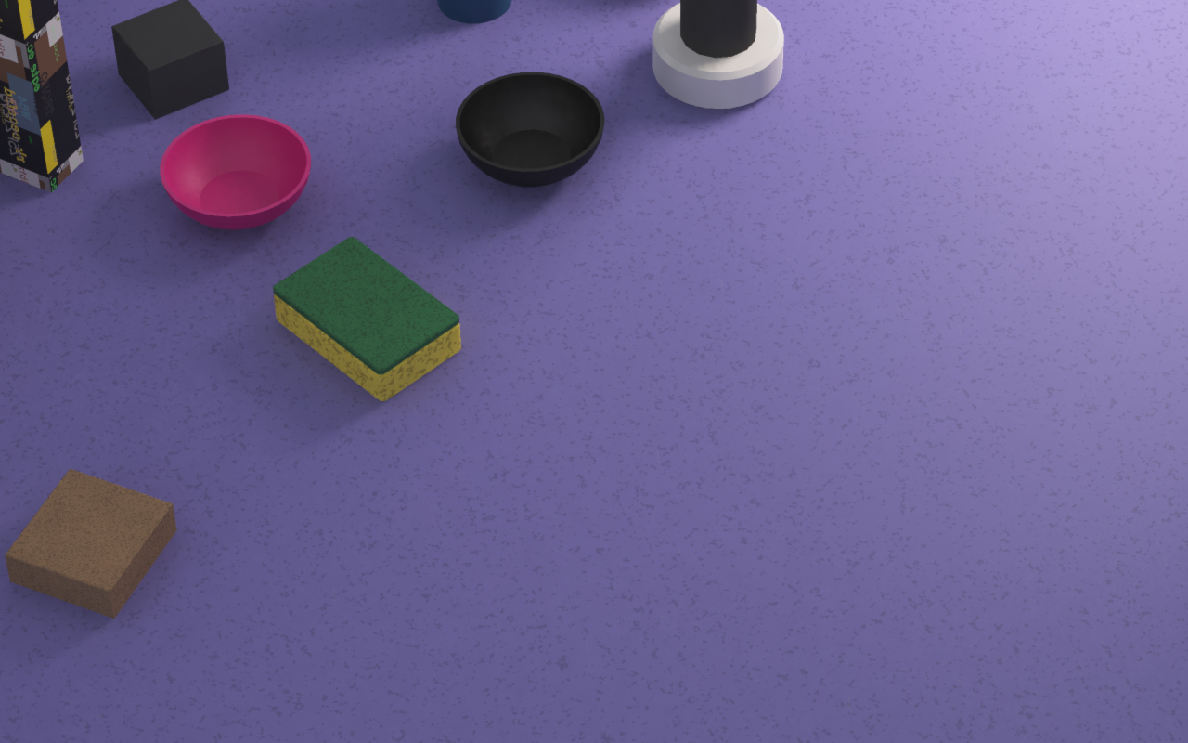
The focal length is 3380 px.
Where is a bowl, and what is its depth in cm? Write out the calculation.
Location: (530, 127)
Edge pixels: (458, 134), (603, 124)
Size in the image = √((603 − 458)² + (134 − 124)²) = 145 px
Physical size ≈ 10.3 cm
Distance from the camera = focal length × physical size / size in the image = 3380 × 10.3 / 145 = 240.1 cm
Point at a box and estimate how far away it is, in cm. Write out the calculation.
Location: (91, 542)
Edge pixels: (30, 521), (152, 564)
Size in the image = √((152 − 30)² + (564 − 521)²) = 129 px
Physical size ≈ 8.1 cm
Distance from the camera = focal length × physical size / size in the image = 3380 × 8.1 / 129 = 212.2 cm
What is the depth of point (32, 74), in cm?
230.3
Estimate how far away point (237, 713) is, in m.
2.056
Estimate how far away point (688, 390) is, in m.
2.240
